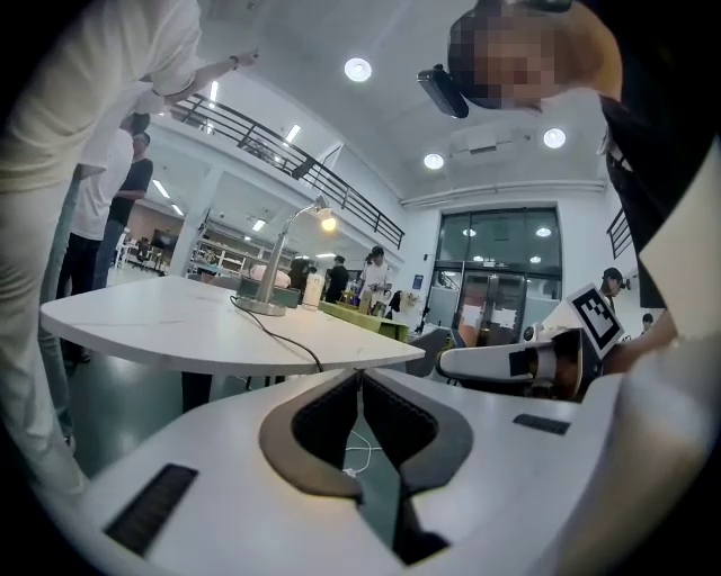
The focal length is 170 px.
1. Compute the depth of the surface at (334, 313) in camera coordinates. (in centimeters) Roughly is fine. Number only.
196
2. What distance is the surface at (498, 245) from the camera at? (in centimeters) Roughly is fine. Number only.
376
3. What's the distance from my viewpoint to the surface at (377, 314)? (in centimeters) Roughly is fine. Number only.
209
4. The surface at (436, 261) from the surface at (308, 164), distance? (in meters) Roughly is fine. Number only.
4.29
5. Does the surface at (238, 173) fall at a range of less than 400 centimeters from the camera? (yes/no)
Yes
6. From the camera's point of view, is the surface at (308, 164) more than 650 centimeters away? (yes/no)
No
